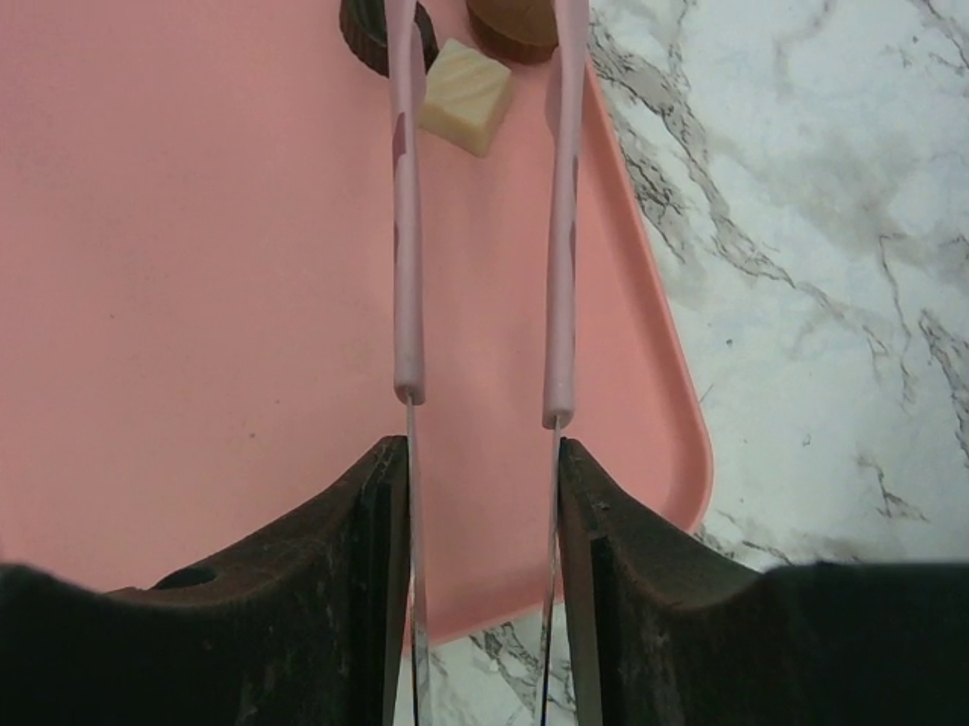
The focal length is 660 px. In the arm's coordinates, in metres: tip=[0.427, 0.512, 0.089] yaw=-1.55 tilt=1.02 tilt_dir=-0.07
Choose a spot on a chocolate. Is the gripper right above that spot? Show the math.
Chocolate: pixel (529, 41)
Where the gripper would land: (465, 452)
Offset right in the image ≈ 0.020 m
Offset up in the image ≈ 0.129 m
Image right, in the arm's axes = (cos(yaw), sin(yaw)) = (cos(-1.55), sin(-1.55)) = (0.021, -1.000)
Image up, in the arm's axes = (-sin(yaw), cos(yaw)) = (1.000, 0.021)
Move = offset right · image right + offset up · image up = 0.020 · (0.021, -1.000) + 0.129 · (1.000, 0.021) = (0.129, -0.017) m
Target = tip + move = (0.427, 0.512) + (0.129, -0.017) = (0.556, 0.495) m
Distance to move = √(0.129² + (-0.017)²) = 0.130 m
Lined up (within 0.02 m)? 0.130 ≥ 0.02, so no
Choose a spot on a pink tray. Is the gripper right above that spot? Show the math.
Pink tray: pixel (127, 207)
Where the gripper would land: (465, 452)
Offset right in the image ≈ -0.105 m
Offset up in the image ≈ 0.076 m
Image right, in the arm's axes = (cos(yaw), sin(yaw)) = (cos(-1.55), sin(-1.55)) = (0.021, -1.000)
Image up, in the arm's axes = (-sin(yaw), cos(yaw)) = (1.000, 0.021)
Move = offset right · image right + offset up · image up = -0.105 · (0.021, -1.000) + 0.076 · (1.000, 0.021) = (0.074, 0.107) m
Target = tip + move = (0.427, 0.512) + (0.074, 0.107) = (0.501, 0.619) m
Distance to move = √(0.074² + 0.107²) = 0.130 m
Lined up (within 0.02 m)? 0.130 ≥ 0.02, so no
